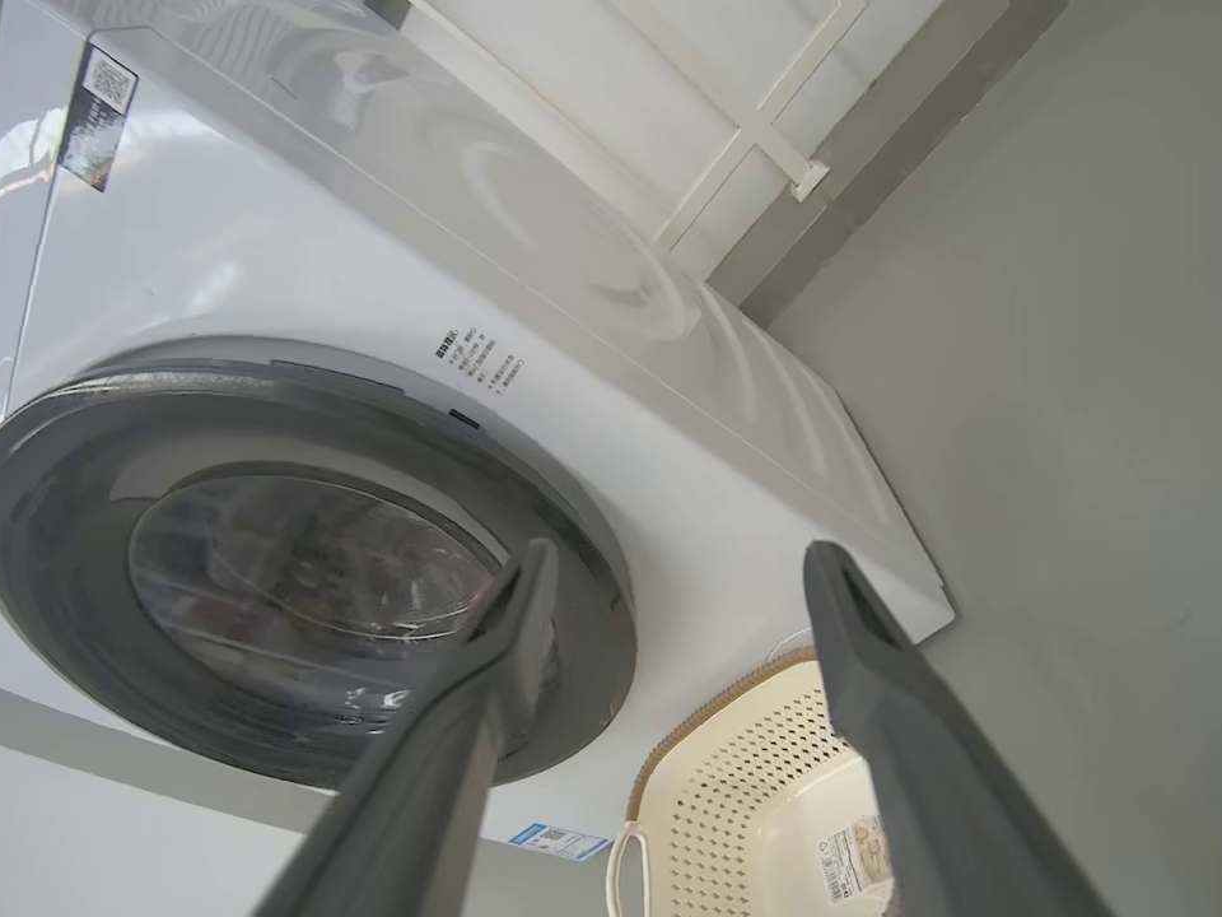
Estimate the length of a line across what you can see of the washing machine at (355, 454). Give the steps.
Actual span ≈ 68.2 cm
Edges: (258, 772), (467, 91)
Span in the image = √((467 - 258)² + (772 - 91)²) = 712 px
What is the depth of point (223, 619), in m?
0.523
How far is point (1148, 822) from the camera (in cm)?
40.4
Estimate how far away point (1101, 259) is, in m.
0.677
